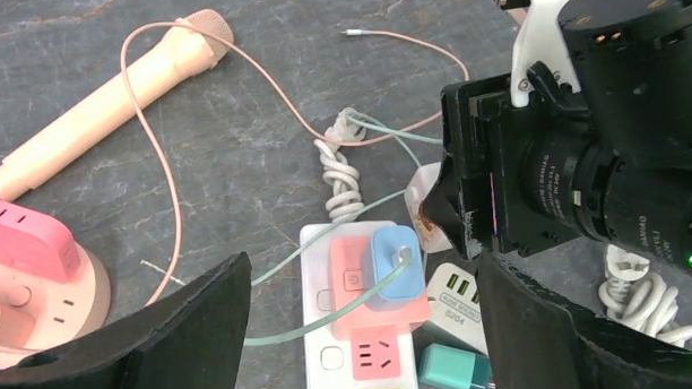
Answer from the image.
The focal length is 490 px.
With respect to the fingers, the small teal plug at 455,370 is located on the right.
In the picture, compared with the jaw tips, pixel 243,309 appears lower.
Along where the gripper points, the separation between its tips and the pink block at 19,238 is 10.0 cm.
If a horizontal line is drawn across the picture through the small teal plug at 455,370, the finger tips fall above it.
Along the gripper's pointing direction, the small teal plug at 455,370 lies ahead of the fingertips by 4.8 cm.
